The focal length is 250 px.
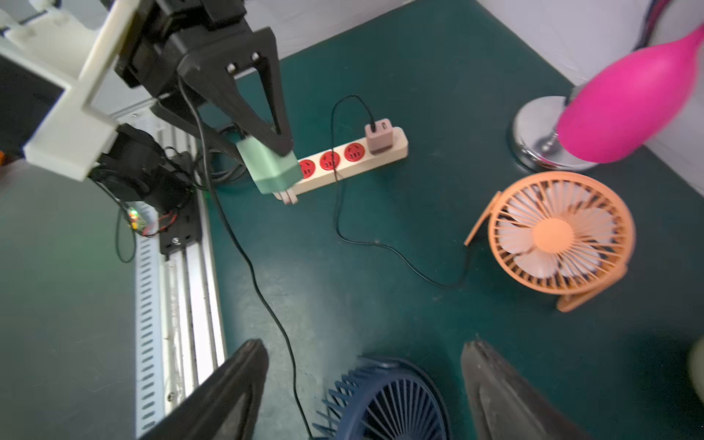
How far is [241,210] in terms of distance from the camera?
1.490ft

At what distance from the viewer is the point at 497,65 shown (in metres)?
0.534

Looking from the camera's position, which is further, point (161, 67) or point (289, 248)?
point (289, 248)

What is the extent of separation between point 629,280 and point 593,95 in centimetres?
25.2

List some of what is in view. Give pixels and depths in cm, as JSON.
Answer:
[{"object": "blue fan", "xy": [384, 403], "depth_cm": 23.8}, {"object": "orange desk fan", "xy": [559, 232], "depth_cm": 28.1}, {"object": "power strip", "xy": [399, 145], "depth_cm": 43.0}, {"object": "mauve plug", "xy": [378, 139], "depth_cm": 39.5}]

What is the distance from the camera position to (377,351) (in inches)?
13.29

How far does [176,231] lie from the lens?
1.439 ft

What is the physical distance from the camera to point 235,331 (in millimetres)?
369

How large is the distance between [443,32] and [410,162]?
37.2 cm

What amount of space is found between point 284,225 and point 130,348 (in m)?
0.286

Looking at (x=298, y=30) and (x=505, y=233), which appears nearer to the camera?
(x=505, y=233)

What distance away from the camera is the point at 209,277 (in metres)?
0.406

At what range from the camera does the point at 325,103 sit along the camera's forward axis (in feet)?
1.790

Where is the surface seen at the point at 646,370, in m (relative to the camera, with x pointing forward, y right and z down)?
(0.296, 0.345, 0.176)

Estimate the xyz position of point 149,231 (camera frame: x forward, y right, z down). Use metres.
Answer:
(0.456, -0.390, 0.030)

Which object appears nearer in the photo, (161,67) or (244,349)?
(244,349)

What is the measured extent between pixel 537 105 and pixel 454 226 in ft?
0.876

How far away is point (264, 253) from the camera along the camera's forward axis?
0.415 metres
